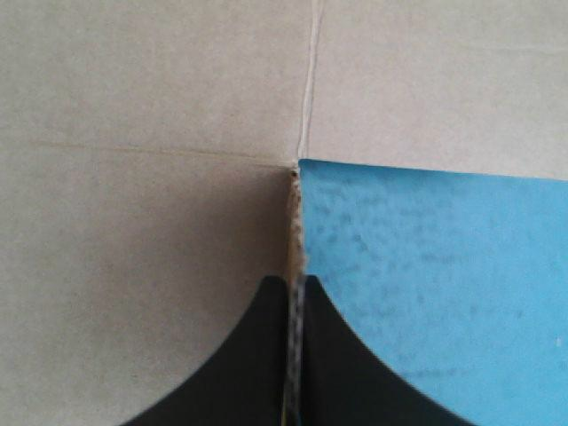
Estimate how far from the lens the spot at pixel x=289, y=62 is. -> Estimated at 7.1 in.
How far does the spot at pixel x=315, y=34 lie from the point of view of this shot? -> About 7.2 in.
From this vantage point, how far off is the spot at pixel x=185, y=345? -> The camera is 6.9 in from the spot at pixel x=185, y=345.
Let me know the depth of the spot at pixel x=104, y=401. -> I'd say 6.7 in.
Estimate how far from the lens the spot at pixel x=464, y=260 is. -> 7.6 in or so.
